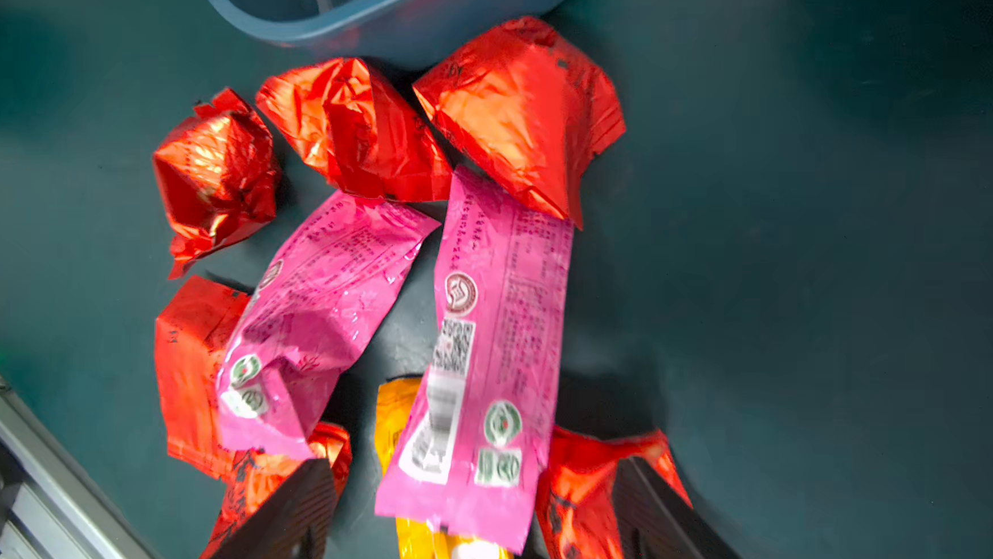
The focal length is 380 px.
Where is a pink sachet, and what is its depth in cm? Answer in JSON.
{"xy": [322, 300], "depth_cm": 16.8}
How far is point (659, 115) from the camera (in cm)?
16.6
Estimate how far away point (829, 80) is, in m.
0.151
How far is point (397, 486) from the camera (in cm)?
13.5
